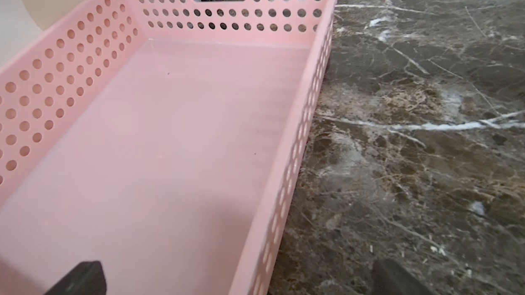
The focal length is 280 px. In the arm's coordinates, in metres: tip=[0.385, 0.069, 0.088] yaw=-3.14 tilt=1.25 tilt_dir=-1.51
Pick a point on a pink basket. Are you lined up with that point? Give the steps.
Pink basket: pixel (11, 125)
Where the gripper would land if lowered straight down: (236, 274)
Offset right in the image ≈ -0.192 m
Offset up in the image ≈ 0.124 m
Image right, in the arm's axes = (cos(yaw), sin(yaw)) = (cos(-3.14), sin(-3.14)) = (-1.000, -0.002)
Image up, in the arm's axes = (-sin(yaw), cos(yaw)) = (0.002, -1.000)
Move = offset right × image right + offset up × image up = -0.192 × (-1.000, -0.002) + 0.124 × (0.002, -1.000) = (0.192, -0.124) m
Target = tip + move = (0.385, 0.069) + (0.192, -0.124) = (0.577, -0.055) m
Distance to move = √(0.192² + (-0.124)²) = 0.229 m
Lined up (within 0.02 m)? 0.229 ≥ 0.02, so no
